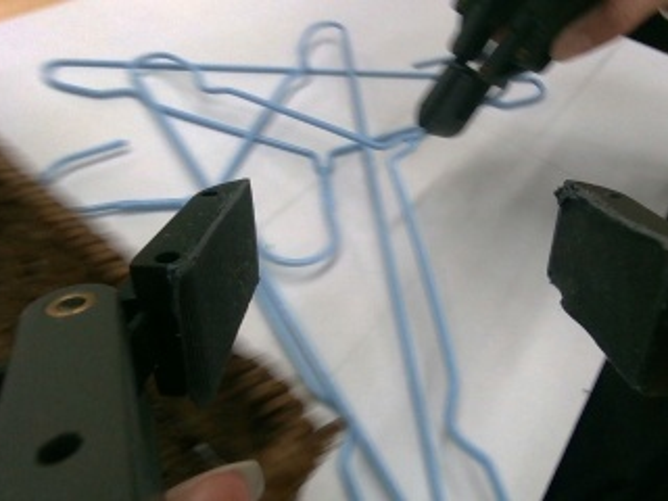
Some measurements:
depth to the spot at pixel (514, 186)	31.0 cm.
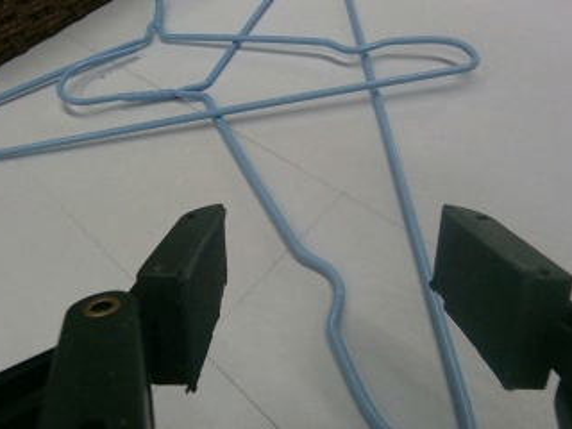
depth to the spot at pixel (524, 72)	21.2 cm.
